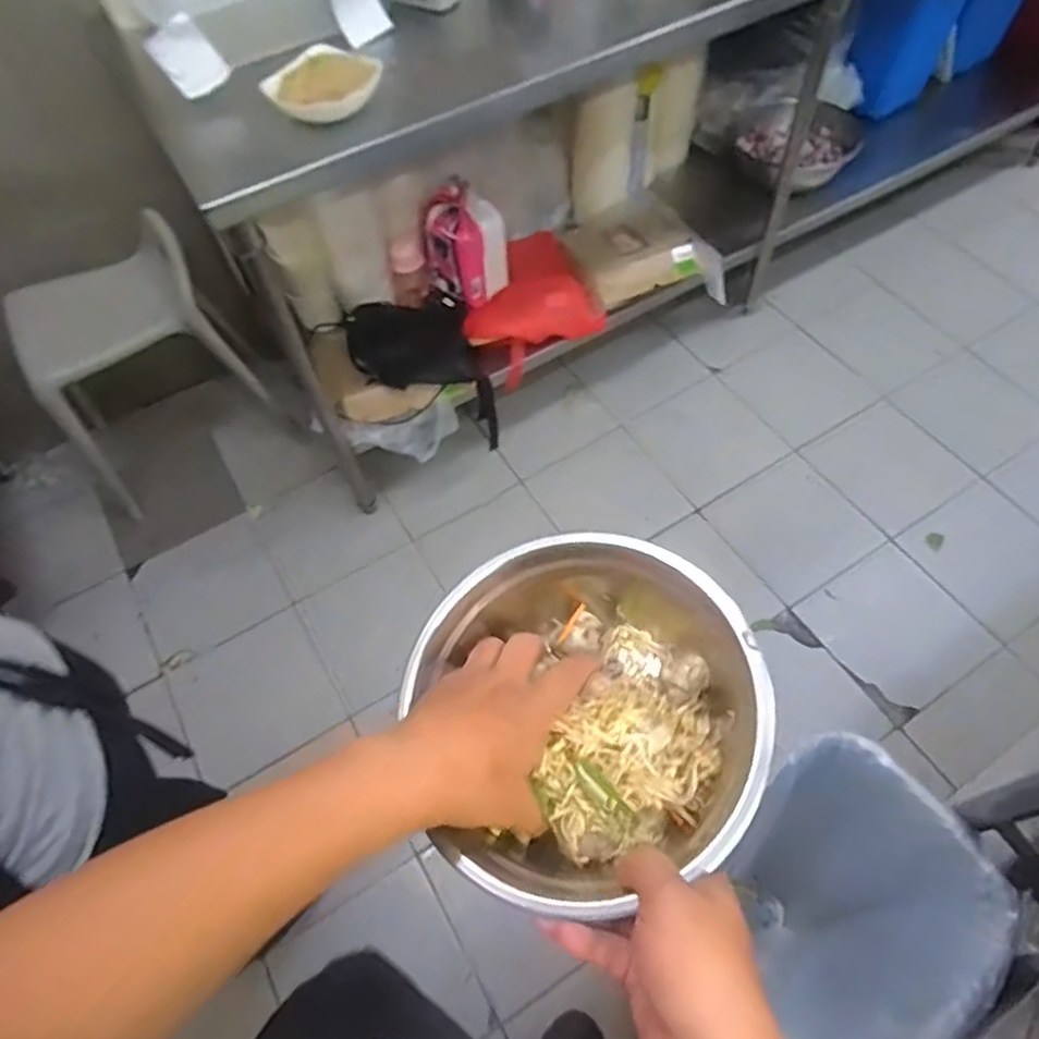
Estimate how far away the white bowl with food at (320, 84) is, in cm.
103.8
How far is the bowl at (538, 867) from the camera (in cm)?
46.4
